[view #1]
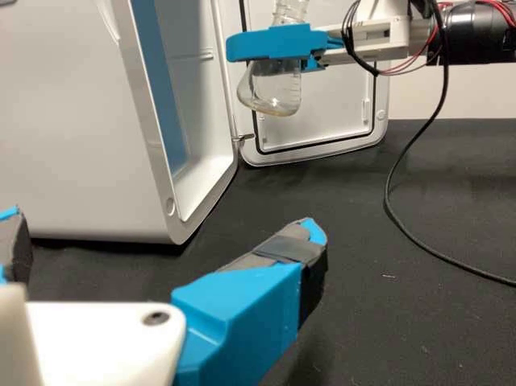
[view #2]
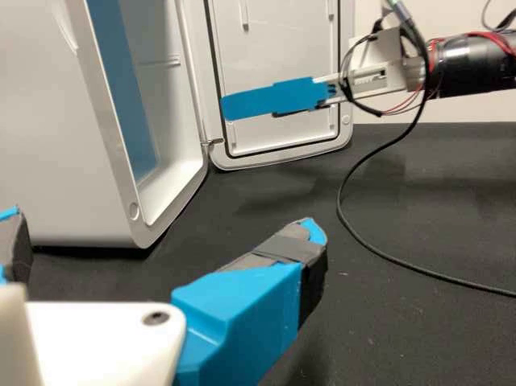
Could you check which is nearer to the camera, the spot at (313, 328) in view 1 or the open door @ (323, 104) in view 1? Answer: the spot at (313, 328) in view 1
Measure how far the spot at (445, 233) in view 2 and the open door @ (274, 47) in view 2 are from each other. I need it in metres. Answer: around 0.361 metres
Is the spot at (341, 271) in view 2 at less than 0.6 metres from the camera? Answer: yep
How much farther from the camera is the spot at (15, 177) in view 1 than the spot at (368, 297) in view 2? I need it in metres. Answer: 0.058 metres
